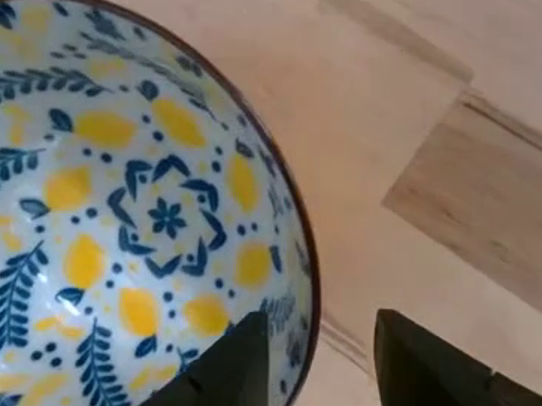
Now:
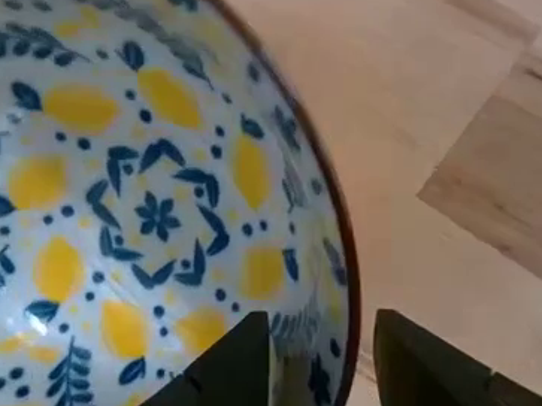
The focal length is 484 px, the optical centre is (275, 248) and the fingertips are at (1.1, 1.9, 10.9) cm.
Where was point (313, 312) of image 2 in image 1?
[290, 297]
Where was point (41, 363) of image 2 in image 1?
[70, 339]
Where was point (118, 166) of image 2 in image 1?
[135, 176]
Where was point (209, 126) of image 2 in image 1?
[210, 146]
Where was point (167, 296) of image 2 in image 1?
[175, 284]
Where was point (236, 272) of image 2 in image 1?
[232, 265]
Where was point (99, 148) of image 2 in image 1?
[119, 161]
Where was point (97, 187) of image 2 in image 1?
[117, 193]
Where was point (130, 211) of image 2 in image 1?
[144, 213]
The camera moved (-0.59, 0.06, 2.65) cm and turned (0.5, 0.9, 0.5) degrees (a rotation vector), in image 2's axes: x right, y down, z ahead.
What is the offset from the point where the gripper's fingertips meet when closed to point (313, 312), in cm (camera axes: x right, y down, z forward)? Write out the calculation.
Same point in image 1: (290, 297)
Lens distortion: small
Without the rotation = (290, 297) rotated by (-0.5, -0.9, -0.5) degrees = (283, 301)
Disparity in x = 283 - 313 = -30 px
Pixels from centre = 283 - 275 = 8 px
Depth = (focal length * move right - pixels from centre * move ahead) / disparity = (484 * (-0.59) - 8 * 2.65) / (-30) = (-285.56 - 21.2) / (-30) = -306.76 / (-30) = 10.2 cm
Right of the camera = (x - centre x) * depth / focal length = (313 - 275) * 10.2 / 484 = 0.8 cm
Down from the camera = (y - centre y) * depth / focal length = (312 - 248) * 10.2 / 484 = 1.3 cm
From the fingertips = (right, down, depth) - fingertips = (0.8, 1.3, 10.2) - (1.1, 1.9, 10.9) = (-0.3, -0.6, -0.7) cm
Would closing now pinch that exact spot? yes
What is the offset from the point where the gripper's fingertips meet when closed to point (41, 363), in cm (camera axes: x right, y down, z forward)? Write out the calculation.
Same point in image 1: (70, 339)
Lens distortion: small
Without the rotation = (70, 339) rotated by (-0.5, -0.9, -0.5) degrees = (61, 346)
Disparity in x = 61 - 41 = 20 px
Pixels from centre = 61 - 275 = -214 px
Depth = (focal length * move right - pixels from centre * move ahead) / disparity = (484 * (-0.59) - (-214) * 2.65) / 20 = (-285.56 - (-567.1)) / 20 = 281.54 / 20 = 14.1 cm
Right of the camera = (x - centre x) * depth / focal length = (41 - 275) * 14.1 / 484 = -6.8 cm
Down from the camera = (y - centre y) * depth / focal length = (363 - 248) * 14.1 / 484 = 3.4 cm
From the fingertips = (right, down, depth) - fingertips = (-6.8, 3.4, 14.1) - (1.1, 1.9, 10.9) = (-7.9, 1.5, 3.2) cm
Would closing now pinch that exact spot? no
